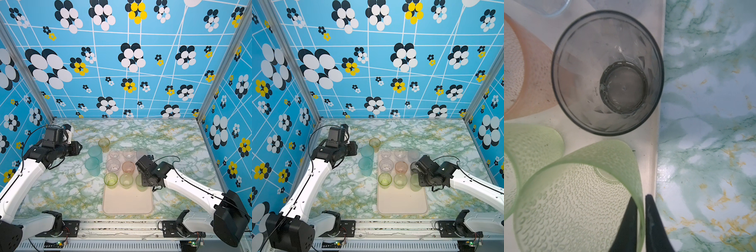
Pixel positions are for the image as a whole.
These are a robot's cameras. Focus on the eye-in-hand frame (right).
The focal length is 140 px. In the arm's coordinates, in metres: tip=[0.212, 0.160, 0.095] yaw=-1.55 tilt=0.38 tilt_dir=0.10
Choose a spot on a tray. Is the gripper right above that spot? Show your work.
Tray: pixel (650, 142)
Going straight down, the gripper lands at: (638, 202)
Error right in the picture ≈ 0.012 m
Error up in the picture ≈ 0.020 m
Picture right, in the arm's axes = (cos(yaw), sin(yaw)) = (cos(-1.55), sin(-1.55)) = (0.021, -1.000)
Picture up, in the arm's axes = (-sin(yaw), cos(yaw)) = (1.000, 0.021)
Move = error right × picture right + error up × picture up = 0.012 × (0.021, -1.000) + 0.020 × (1.000, 0.021) = (0.020, -0.012) m
New position = tip + move = (0.212, 0.160) + (0.020, -0.012) = (0.232, 0.148) m
Length of the move = √(0.020² + (-0.012)²) = 0.023 m
Lined up (within 0.02 m)? 0.023 ≥ 0.02, so no
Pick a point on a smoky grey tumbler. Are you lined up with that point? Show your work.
Smoky grey tumbler: pixel (608, 72)
Going straight down, the gripper lands at: (638, 202)
Error right in the picture ≈ -0.036 m
Error up in the picture ≈ 0.098 m
Picture right, in the arm's axes = (cos(yaw), sin(yaw)) = (cos(-1.55), sin(-1.55)) = (0.021, -1.000)
Picture up, in the arm's axes = (-sin(yaw), cos(yaw)) = (1.000, 0.021)
Move = error right × picture right + error up × picture up = -0.036 × (0.021, -1.000) + 0.098 × (1.000, 0.021) = (0.097, 0.038) m
New position = tip + move = (0.212, 0.160) + (0.097, 0.038) = (0.309, 0.198) m
Length of the move = √(0.097² + 0.038²) = 0.104 m
Lined up (within 0.02 m)? 0.104 ≥ 0.02, so no
